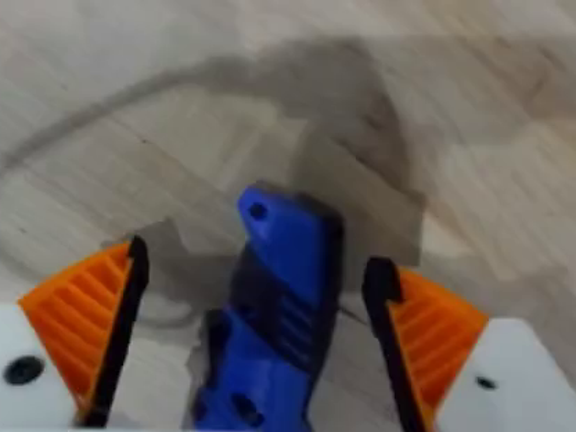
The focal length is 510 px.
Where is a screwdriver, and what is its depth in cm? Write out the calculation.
Pixel: (279, 326)
Opposite edges: (209, 329), (326, 355)
Apparent size = √((326 − 209)² + (355 − 329)²) = 120 px
True size ≈ 5.0 cm
Distance from the camera = focal length × true size / apparent size = 510 × 5.0 / 120 = 21.2 cm
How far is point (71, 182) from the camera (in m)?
0.22
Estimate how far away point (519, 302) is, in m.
0.24
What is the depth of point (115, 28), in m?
0.20
